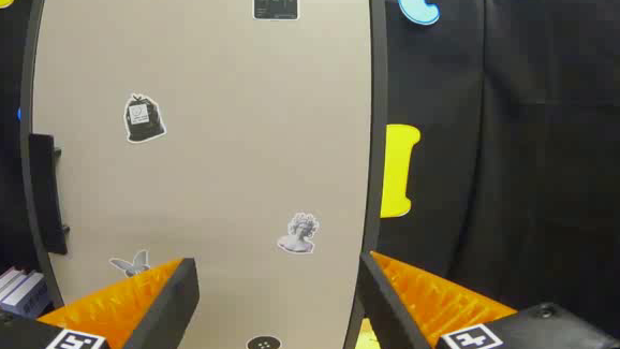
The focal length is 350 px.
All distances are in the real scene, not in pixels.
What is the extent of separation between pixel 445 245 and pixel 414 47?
0.650 meters

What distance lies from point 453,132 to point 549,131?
0.913ft

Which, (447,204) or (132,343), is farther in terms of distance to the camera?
(447,204)

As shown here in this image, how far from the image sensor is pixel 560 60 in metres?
0.708

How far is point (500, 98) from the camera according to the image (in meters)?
0.874

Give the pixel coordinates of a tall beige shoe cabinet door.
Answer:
(207,141)

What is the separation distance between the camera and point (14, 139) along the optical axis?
2.072ft

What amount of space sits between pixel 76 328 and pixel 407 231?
0.926 meters

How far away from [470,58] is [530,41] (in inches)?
7.61

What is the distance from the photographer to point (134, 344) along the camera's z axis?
0.283 ft

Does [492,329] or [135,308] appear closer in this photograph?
[492,329]

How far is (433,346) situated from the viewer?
0.088 metres

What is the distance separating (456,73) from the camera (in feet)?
2.744

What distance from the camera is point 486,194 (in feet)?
3.069

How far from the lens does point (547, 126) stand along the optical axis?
777 mm

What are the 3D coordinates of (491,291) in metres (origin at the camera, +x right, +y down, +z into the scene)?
(0.582, 0.457, 0.972)

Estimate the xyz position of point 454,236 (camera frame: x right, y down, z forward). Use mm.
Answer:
(432, 229, 989)

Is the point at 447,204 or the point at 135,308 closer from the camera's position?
the point at 135,308
